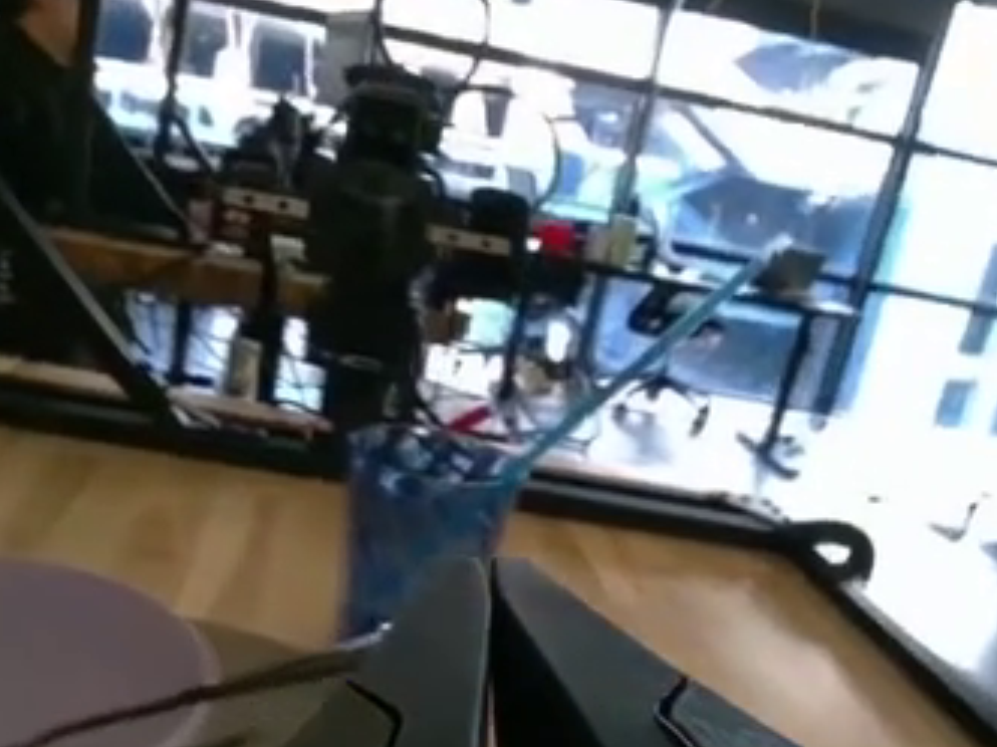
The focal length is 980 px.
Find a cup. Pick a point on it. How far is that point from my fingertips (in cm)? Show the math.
Where the fingertips would meet: at (508, 606), depth ≈ 10.9 cm
Cup: at (429, 489), depth ≈ 45.0 cm
Forward = object depth - fingertip depth = 45.0 - 10.9 = 34.1 cm
Right of the fingertips ≈ -0.3 cm
Down from the fingertips ≈ 0.5 cm
Total distance = sqrt(forward^2 + right^2 + down^2) = sqrt(34.1^2 + (-0.3)^2 + 0.5^2) = 34.1 cm
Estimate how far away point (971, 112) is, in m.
4.403
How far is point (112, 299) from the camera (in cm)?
172.8
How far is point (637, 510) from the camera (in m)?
0.785
